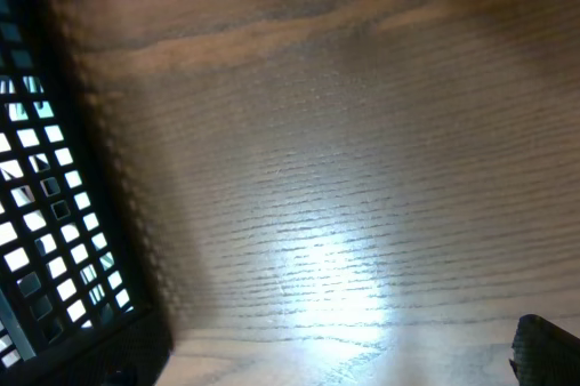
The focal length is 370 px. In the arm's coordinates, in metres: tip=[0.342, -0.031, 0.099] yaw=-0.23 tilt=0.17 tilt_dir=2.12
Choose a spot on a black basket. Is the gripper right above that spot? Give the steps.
Black basket: pixel (47, 304)
Where the gripper would land: (363, 206)
Gap right in the picture ≈ -0.140 m
Gap up in the picture ≈ -0.034 m
Picture right, in the arm's axes = (cos(yaw), sin(yaw)) = (cos(-0.23), sin(-0.23)) = (0.974, -0.228)
Picture up, in the arm's axes = (-sin(yaw), cos(yaw)) = (0.228, 0.974)
Move = gap right * picture right + gap up * picture up = -0.140 * (0.974, -0.228) + (-0.034) * (0.228, 0.974) = (-0.144, -0.001) m
Target = tip + move = (0.342, -0.031) + (-0.144, -0.001) = (0.198, -0.032) m
Distance to move = sqrt((-0.144)^2 + (-0.001)^2) = 0.144 m
Lined up (within 0.02 m)? 0.144 >= 0.02, so no
